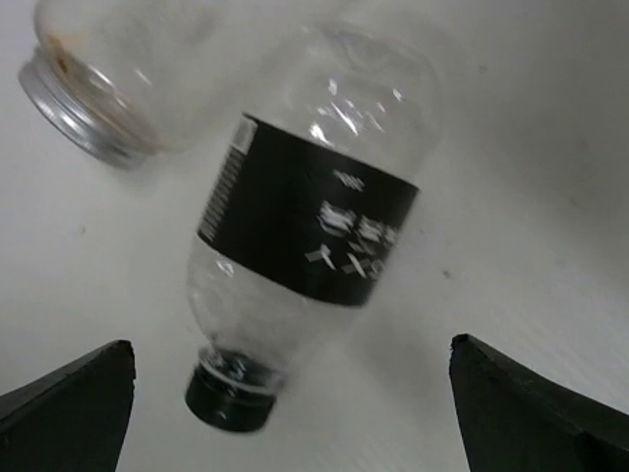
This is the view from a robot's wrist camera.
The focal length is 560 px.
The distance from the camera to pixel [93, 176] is 251 millimetres.
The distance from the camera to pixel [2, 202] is 268 millimetres.
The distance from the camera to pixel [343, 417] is 202 millimetres.
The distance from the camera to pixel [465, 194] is 196 millimetres.
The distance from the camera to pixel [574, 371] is 178 millimetres.
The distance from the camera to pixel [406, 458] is 193 millimetres.
